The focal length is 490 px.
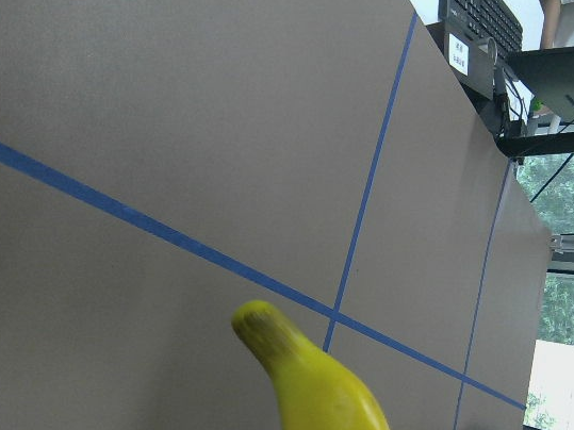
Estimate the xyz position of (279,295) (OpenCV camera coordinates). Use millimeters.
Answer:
(-7, 73, 448)

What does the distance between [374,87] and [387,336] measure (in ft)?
0.965

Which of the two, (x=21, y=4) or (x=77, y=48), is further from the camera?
(x=77, y=48)

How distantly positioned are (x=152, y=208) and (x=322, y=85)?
227mm

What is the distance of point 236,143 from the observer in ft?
1.321

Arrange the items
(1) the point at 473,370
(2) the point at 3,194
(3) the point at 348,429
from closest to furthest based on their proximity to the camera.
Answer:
(3) the point at 348,429 < (2) the point at 3,194 < (1) the point at 473,370

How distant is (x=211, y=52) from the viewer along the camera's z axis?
0.380m

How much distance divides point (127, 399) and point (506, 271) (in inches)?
31.12

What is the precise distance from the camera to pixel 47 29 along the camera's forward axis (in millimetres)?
287

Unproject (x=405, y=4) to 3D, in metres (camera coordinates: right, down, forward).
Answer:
(0.141, -0.252, 0.604)

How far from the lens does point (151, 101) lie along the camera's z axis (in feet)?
1.121

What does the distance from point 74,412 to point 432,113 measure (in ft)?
1.834

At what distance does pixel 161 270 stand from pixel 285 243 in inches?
5.39

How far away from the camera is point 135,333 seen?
335 mm

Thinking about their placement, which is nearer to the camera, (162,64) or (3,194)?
(3,194)

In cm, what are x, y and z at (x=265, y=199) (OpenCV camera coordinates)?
(-1.9, -1.3, 43.1)

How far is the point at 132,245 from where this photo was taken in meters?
0.332

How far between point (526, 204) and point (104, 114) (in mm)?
918

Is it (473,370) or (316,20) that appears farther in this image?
(473,370)

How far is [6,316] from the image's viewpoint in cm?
27.2

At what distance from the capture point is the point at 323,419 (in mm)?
141

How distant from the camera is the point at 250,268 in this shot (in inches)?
16.52

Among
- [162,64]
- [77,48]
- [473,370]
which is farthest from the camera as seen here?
[473,370]
